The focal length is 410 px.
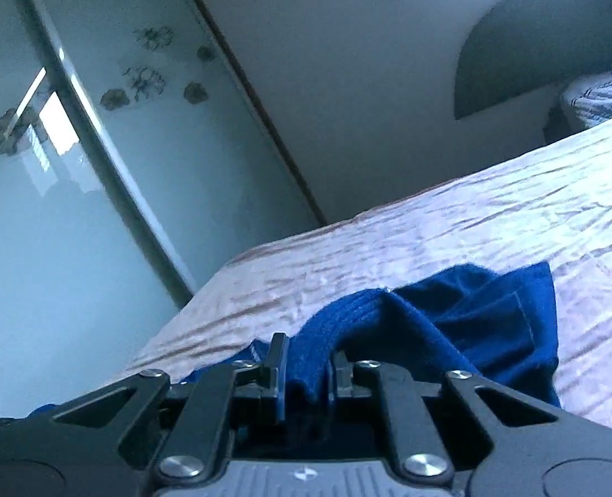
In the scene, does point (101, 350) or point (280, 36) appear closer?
point (101, 350)

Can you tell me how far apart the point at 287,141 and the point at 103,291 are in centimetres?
107.9

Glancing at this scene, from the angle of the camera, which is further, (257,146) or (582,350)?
(257,146)

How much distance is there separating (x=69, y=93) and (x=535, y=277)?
128.0 cm

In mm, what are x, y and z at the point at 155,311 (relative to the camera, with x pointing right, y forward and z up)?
(-439, 1151, -184)

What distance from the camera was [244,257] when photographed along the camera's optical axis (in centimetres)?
98.7

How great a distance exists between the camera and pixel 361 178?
1.738m

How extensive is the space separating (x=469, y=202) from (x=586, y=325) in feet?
1.216

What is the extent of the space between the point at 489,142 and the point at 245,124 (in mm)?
987

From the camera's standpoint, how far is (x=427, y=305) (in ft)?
1.357

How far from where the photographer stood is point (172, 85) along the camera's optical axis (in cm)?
139.6

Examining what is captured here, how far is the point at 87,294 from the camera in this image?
3.258 ft

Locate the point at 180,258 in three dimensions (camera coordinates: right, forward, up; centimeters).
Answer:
(-38.0, 122.4, -3.1)

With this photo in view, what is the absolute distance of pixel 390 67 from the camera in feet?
4.773

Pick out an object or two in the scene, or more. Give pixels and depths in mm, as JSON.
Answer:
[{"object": "wardrobe doors", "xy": [3, 152], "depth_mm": 865}]

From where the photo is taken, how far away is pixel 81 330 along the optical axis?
94.9cm

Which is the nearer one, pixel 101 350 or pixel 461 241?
pixel 461 241

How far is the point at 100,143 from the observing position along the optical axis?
1097 mm
